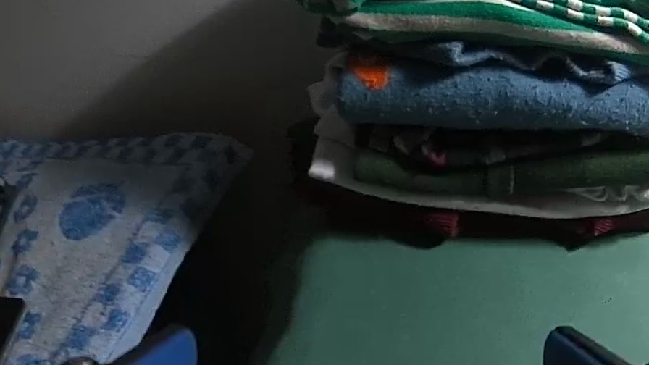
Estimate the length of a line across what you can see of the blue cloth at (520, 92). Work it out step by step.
Actual size ≈ 3.5 cm
Edges: (518, 129), (522, 71)
Size in pixels = √((522 - 518)² + (129 - 71)²) = 58 px
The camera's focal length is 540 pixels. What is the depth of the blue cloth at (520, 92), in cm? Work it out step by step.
Distance = focal length × actual size / size in pixels = 540 × 3.5 / 58 = 32.6 cm
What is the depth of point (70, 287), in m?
0.39
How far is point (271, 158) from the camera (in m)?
0.63
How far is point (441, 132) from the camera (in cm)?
34.2
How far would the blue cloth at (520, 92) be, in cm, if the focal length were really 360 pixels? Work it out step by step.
Distance = focal length × actual size / size in pixels = 360 × 3.5 / 58 = 21.7 cm
